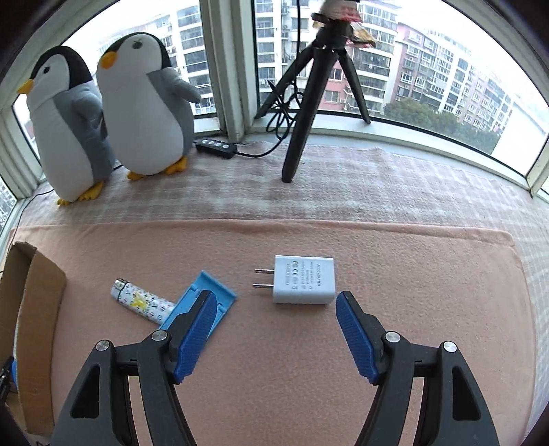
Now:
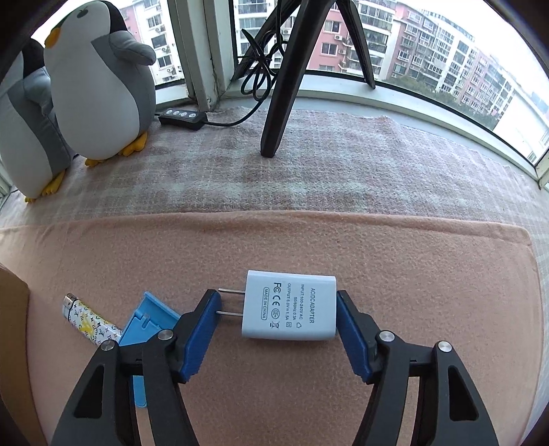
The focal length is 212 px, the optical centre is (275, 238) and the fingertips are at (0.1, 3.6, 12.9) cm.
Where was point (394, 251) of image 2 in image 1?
[379, 247]
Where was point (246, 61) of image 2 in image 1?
[267, 103]
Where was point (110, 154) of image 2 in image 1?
[156, 171]
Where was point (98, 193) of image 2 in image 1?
[145, 202]
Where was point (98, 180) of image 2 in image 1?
[143, 192]
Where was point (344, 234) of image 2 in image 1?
[342, 235]
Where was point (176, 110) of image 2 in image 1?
[211, 140]
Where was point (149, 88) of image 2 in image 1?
[190, 119]
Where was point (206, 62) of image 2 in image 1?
[236, 102]
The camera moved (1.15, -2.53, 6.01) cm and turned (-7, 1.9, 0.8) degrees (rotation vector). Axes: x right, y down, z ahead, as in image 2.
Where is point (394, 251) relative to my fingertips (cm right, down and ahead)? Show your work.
In image 1: (379, 247)
Lens distortion: noticeable, but triangulation still works here
With the camera's turn undone = (379, 247) rotated by (7, -1.9, -0.8) degrees = (371, 220)
Disparity in y = 220 - 251 = -31 px
Pixels from centre = 220 - 238 = -18 px
Depth = (focal length · move down - pixels from centre · move ahead) / disparity = (212 · (-2.53) - (-18) · 6.01) / (-31) = (-536.36 - (-108.18)) / (-31) = -428.18 / (-31) = 13.8 cm
Right of the camera ≈ 8.7 cm
Down from the camera ≈ 1.0 cm
From the fingertips = (right, down, depth) - fingertips = (8.7, 1.0, 13.8) - (0.1, 3.6, 12.9) = (8.6, -2.6, 0.9) cm
Would the fingertips close on that exact spot? no
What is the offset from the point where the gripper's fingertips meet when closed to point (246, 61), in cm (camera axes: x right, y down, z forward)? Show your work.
In image 1: (267, 103)
Lens distortion: too large to triangulate
Estimated depth ≈ 17.4 cm
Right of the camera ≈ -3.3 cm
Down from the camera ≈ -19.8 cm
From the fingertips = (right, down, depth) - fingertips = (-3.3, -19.8, 17.4) - (0.1, 3.6, 12.9) = (-3.4, -23.4, 4.5) cm
Would the fingertips close on that exact spot? no
